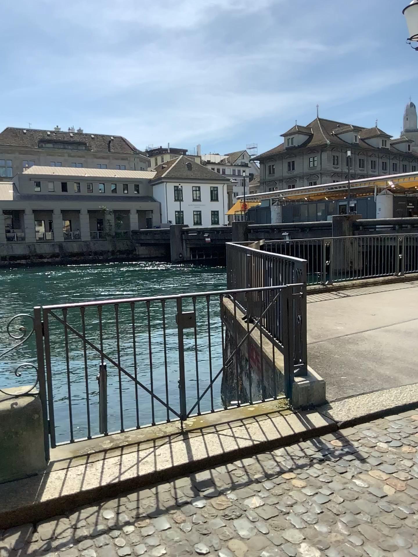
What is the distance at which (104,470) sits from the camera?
119 inches

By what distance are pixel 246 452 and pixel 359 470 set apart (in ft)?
2.46

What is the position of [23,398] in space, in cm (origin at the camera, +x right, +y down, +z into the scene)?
(-117, 77, 292)

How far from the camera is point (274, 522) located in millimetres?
2393

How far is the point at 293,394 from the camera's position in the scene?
3.89 meters

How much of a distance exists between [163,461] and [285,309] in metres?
1.62

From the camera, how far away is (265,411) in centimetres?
377

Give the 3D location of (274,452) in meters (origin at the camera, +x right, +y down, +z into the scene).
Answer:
(0.44, 1.19, 3.15)

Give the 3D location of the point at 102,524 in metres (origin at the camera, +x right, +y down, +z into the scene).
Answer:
(-0.58, 1.33, 2.49)

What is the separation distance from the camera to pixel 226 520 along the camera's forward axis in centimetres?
244

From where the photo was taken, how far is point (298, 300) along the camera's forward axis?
4.03 metres

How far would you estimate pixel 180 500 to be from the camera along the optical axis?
104 inches

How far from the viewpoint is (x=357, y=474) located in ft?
9.13

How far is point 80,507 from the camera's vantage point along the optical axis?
2674mm
